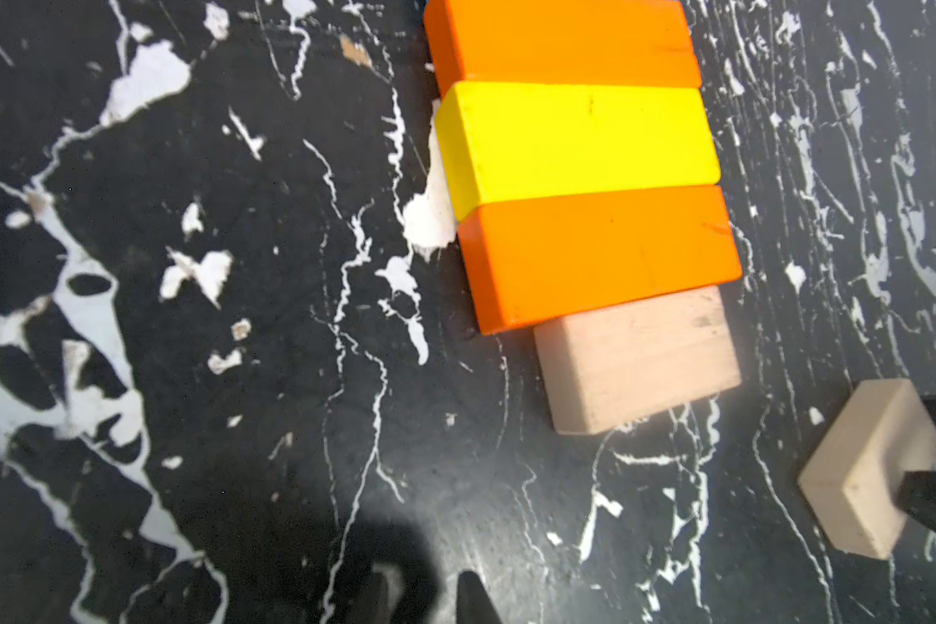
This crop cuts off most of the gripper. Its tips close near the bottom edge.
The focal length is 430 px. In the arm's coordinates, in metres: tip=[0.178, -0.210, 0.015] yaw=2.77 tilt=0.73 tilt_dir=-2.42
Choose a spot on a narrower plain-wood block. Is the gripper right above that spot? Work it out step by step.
Narrower plain-wood block: at (635, 362)
Going straight down, the gripper lands at: (413, 584)
Gap right in the picture ≈ 0.057 m
Gap up in the picture ≈ 0.050 m
Picture right, in the arm's axes = (cos(yaw), sin(yaw)) = (cos(2.77), sin(2.77)) = (-0.932, 0.363)
Picture up, in the arm's axes = (-sin(yaw), cos(yaw)) = (-0.363, -0.932)
Move = gap right * picture right + gap up * picture up = 0.057 * (-0.932, 0.363) + 0.050 * (-0.363, -0.932) = (-0.071, -0.026) m
New position = tip + move = (0.178, -0.210) + (-0.071, -0.026) = (0.107, -0.236) m
Length of the move = sqrt((-0.071)^2 + (-0.026)^2) = 0.076 m
Lined up (within 0.02 m)? 0.076 >= 0.02, so no
